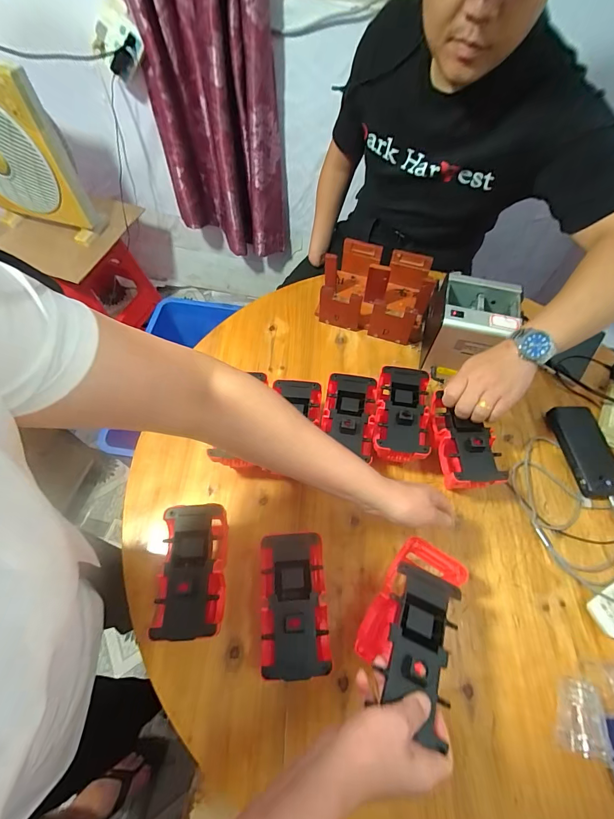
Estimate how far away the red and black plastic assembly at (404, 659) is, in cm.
38.5
